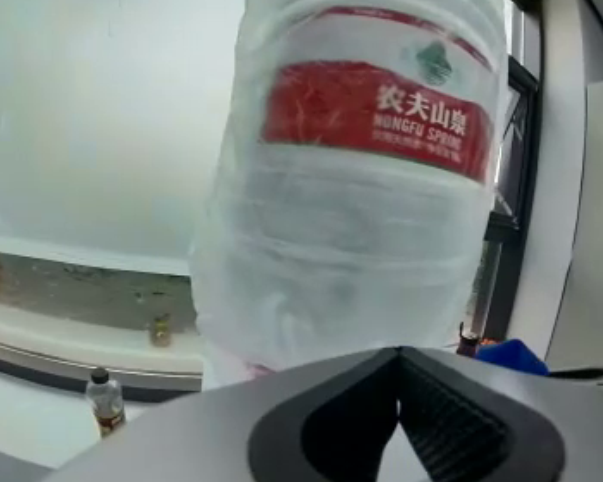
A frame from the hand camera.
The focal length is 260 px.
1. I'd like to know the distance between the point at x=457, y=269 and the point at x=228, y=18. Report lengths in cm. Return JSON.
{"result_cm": 93.2}
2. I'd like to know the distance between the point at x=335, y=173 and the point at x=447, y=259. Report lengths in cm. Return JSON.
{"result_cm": 9.5}
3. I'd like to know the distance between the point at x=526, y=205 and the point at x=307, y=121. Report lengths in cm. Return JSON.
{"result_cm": 133.7}
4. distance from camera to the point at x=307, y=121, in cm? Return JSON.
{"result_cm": 15.0}
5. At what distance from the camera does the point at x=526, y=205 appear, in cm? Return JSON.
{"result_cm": 94.0}
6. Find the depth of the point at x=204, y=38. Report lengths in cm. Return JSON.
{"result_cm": 67.9}
